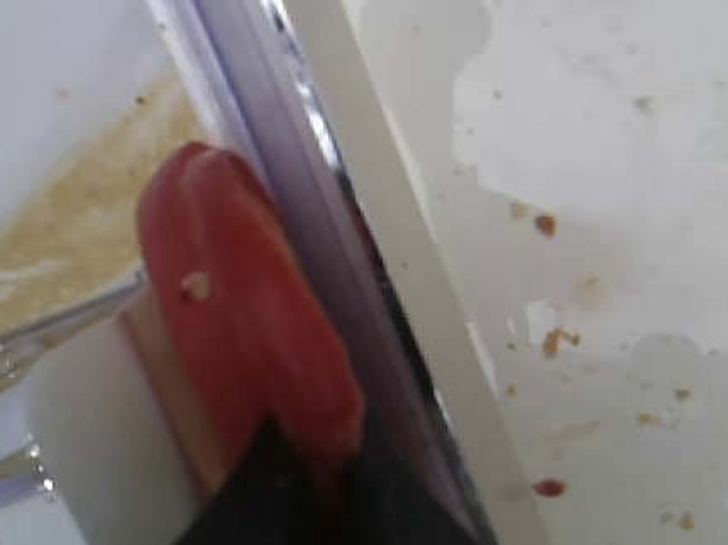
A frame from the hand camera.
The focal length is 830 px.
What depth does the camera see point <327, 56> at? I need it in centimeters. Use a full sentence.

The depth of point <327, 56> is 15.2 cm.

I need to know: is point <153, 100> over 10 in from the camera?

nope

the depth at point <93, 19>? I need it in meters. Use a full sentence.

Point <93, 19> lies at roughly 0.152 m from the camera.

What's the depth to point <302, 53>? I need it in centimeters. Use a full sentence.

From where the picture was taken, point <302, 53> is about 15.2 cm away.

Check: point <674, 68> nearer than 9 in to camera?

yep

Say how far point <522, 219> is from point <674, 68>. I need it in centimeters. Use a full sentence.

The distance of point <522, 219> from point <674, 68> is about 3.7 cm.

